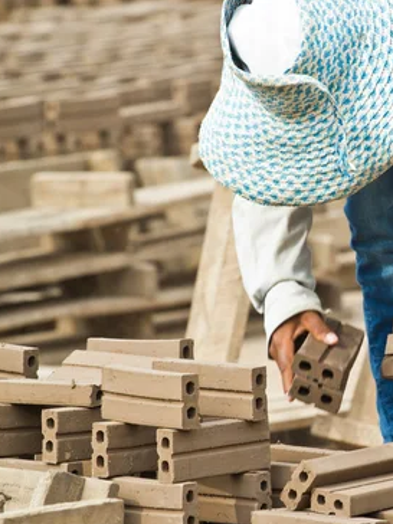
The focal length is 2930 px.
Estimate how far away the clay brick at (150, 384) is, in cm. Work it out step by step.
Edge pixels: (102, 378), (199, 389)
Physical size: about 20.7 cm
Size in the image = sqrt((199 - 102)^2 + (389 - 378)^2) = 98 px
Depth = focal length * physical size / size in the image = 2930 * 20.7 / 98 = 618.9 cm
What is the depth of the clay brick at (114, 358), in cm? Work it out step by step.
Edge pixels: (66, 357), (152, 363)
Physical size: about 20.9 cm
Size in the image = sqrt((152 - 66)^2 + (363 - 357)^2) = 86 px
Depth = focal length * physical size / size in the image = 2930 * 20.9 / 86 = 712.1 cm
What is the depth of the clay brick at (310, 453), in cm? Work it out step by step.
Edge pixels: (270, 448), (341, 452)
Physical size: about 16.7 cm
Size in the image = sqrt((341 - 270)^2 + (452 - 448)^2) = 71 px
Depth = focal length * physical size / size in the image = 2930 * 16.7 / 71 = 689.2 cm
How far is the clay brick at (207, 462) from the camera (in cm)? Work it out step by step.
Edge pixels: (156, 472), (271, 455)
Physical size: about 24.7 cm
Size in the image = sqrt((271 - 156)^2 + (472 - 455)^2) = 116 px
Depth = focal length * physical size / size in the image = 2930 * 24.7 / 116 = 623.9 cm
